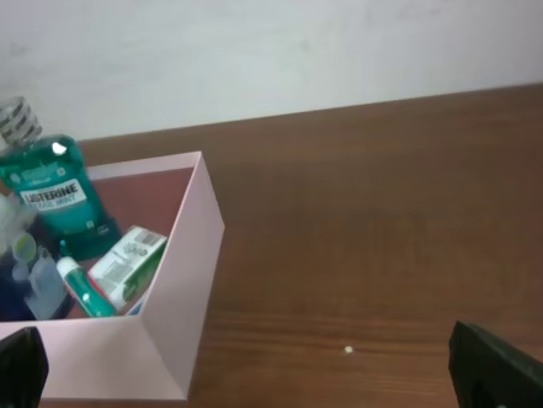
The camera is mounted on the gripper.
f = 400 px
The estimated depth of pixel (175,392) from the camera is 10.5 in.
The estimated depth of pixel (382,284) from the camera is 13.0 in.
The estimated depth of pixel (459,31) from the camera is 21.2 in.
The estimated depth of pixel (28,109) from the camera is 13.1 in.
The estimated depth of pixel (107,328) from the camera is 8.8 in.
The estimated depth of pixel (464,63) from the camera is 22.1 in.
